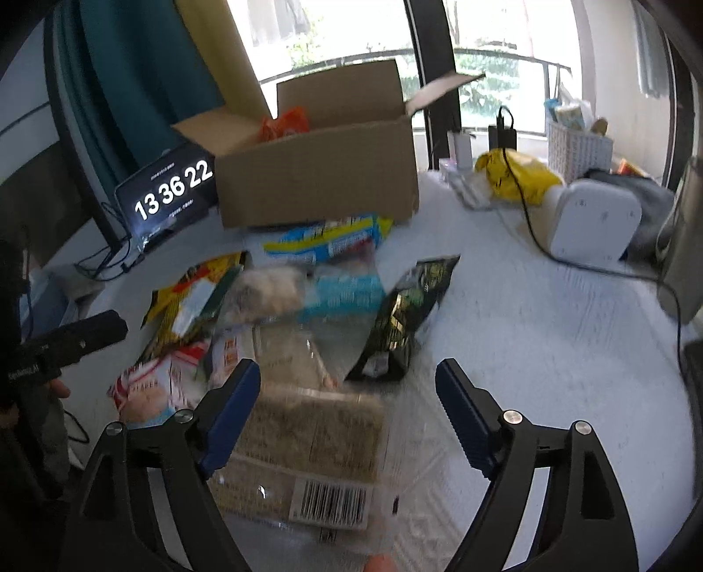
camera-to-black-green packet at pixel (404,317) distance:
19.0 cm
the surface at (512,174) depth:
25.0 cm
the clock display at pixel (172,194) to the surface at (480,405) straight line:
61.6 cm
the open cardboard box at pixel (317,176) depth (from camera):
30.3 cm
